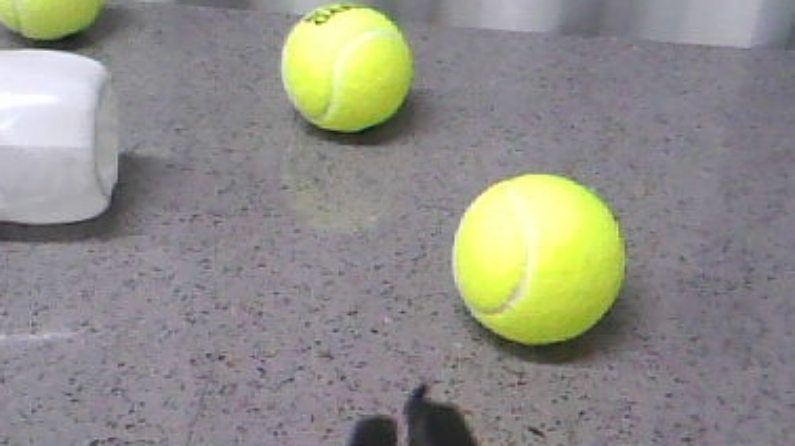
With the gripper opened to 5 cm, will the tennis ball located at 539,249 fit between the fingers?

No

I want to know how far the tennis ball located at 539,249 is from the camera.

37.7 cm

